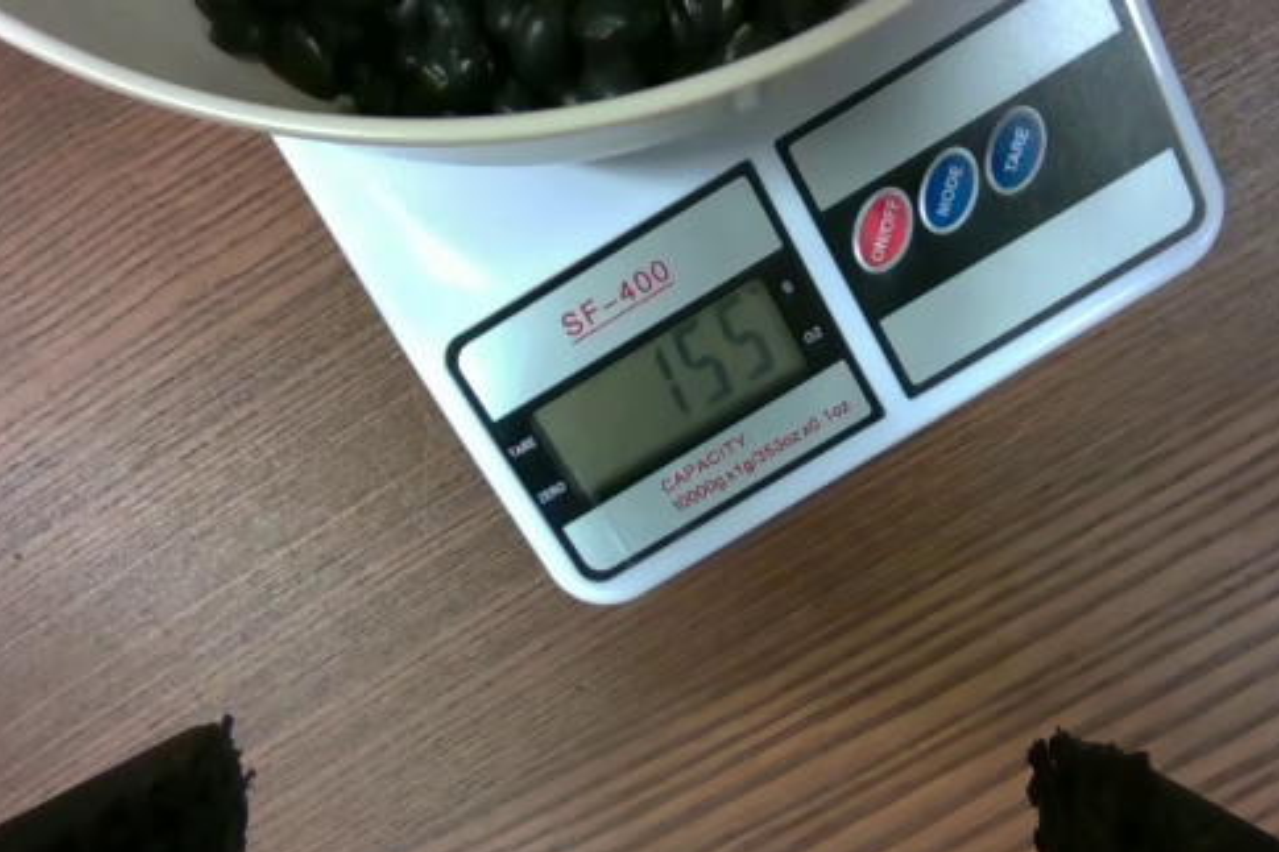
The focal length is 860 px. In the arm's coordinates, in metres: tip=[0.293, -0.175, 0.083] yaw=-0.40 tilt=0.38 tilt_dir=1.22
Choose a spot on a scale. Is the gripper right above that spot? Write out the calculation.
Scale: at (697, 315)
Spot straight below the gripper: (666, 597)
Offset right in the picture ≈ 0.006 m
Offset up in the picture ≈ 0.059 m
Picture right, in the arm's axes = (cos(yaw), sin(yaw)) = (cos(-0.40), sin(-0.40)) = (0.921, -0.389)
Picture up, in the arm's axes = (-sin(yaw), cos(yaw)) = (0.389, 0.921)
Move = offset right * picture right + offset up * picture up = 0.006 * (0.921, -0.389) + 0.059 * (0.389, 0.921) = (0.028, 0.052) m
New position = tip + move = (0.293, -0.175) + (0.028, 0.052) = (0.321, -0.123) m
Distance to move = sqrt(0.028^2 + 0.052^2) = 0.059 m
Lined up (within 0.02 m)? 0.059 >= 0.02, so no
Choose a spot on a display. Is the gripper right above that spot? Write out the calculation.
Display: at (721, 360)
Spot straight below the gripper: (666, 597)
Offset right in the picture ≈ 0.010 m
Offset up in the picture ≈ 0.050 m
Picture right, in the arm's axes = (cos(yaw), sin(yaw)) = (cos(-0.40), sin(-0.40)) = (0.921, -0.389)
Picture up, in the arm's axes = (-sin(yaw), cos(yaw)) = (0.389, 0.921)
Move = offset right * picture right + offset up * picture up = 0.010 * (0.921, -0.389) + 0.050 * (0.389, 0.921) = (0.029, 0.042) m
New position = tip + move = (0.293, -0.175) + (0.029, 0.042) = (0.322, -0.133) m
Distance to move = sqrt(0.029^2 + 0.042^2) = 0.051 m
Lined up (within 0.02 m)? 0.051 >= 0.02, so no
